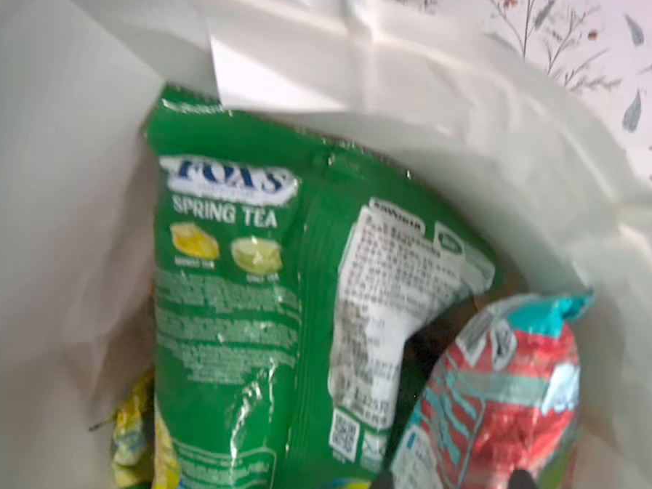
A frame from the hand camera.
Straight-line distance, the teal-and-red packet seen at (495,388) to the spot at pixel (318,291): 69 millimetres.
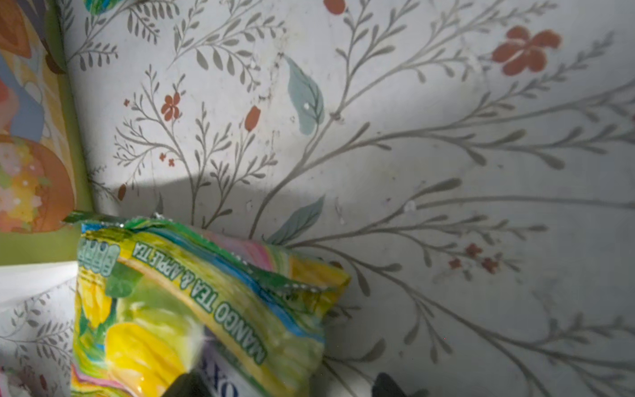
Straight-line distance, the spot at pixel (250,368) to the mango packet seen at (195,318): 23 millimetres.
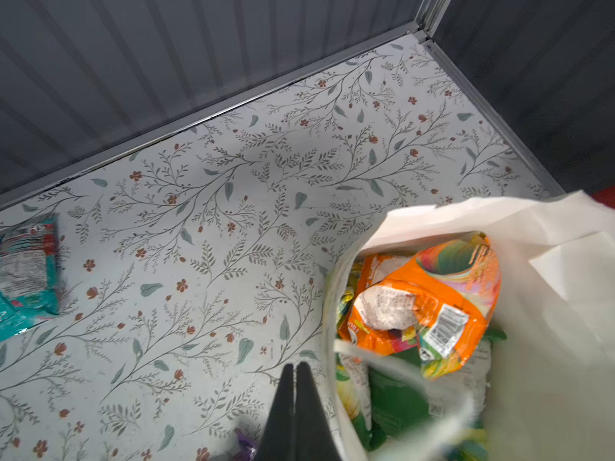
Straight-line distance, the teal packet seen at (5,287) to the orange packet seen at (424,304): 490 millimetres.
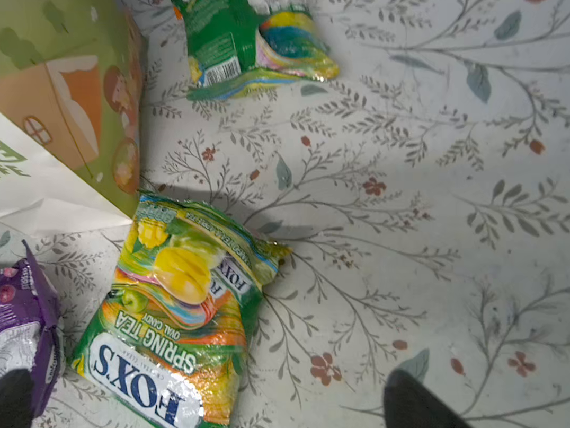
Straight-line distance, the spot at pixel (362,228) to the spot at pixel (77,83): 221 millimetres.
